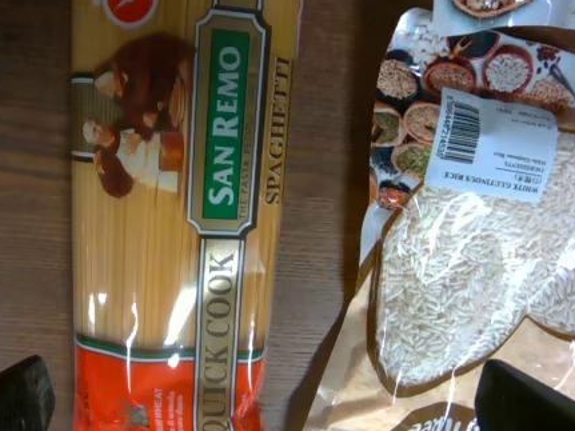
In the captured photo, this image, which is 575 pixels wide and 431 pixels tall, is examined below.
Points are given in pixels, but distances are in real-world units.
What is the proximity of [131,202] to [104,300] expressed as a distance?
0.042 m

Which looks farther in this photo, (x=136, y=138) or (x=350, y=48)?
(x=350, y=48)

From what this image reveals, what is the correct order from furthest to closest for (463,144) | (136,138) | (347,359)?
1. (347,359)
2. (463,144)
3. (136,138)

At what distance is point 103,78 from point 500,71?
0.156 meters

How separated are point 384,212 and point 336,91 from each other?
0.056m

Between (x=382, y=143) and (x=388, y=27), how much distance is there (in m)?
0.051

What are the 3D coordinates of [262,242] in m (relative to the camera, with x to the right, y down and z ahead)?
(-0.010, 0.011, 0.170)

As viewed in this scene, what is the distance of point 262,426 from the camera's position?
19.6 cm

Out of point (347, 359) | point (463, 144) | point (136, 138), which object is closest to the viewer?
point (136, 138)

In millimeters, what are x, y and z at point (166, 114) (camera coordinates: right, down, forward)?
(-43, -36, 152)

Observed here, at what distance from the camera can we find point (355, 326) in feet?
0.663

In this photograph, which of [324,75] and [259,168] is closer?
[259,168]

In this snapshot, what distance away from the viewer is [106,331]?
0.169 metres

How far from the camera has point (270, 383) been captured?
0.689ft

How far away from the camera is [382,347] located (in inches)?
7.76

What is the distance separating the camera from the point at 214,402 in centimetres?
17.6

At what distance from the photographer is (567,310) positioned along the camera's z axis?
205 mm

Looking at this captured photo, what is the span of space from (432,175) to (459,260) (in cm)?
4.2

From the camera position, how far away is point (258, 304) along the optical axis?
17.5 cm

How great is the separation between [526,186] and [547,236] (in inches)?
1.10

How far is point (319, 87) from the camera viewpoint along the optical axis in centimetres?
18.8

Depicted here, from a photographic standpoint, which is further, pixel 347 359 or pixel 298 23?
pixel 347 359

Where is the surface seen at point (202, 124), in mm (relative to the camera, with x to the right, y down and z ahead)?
(-31, -32, 154)
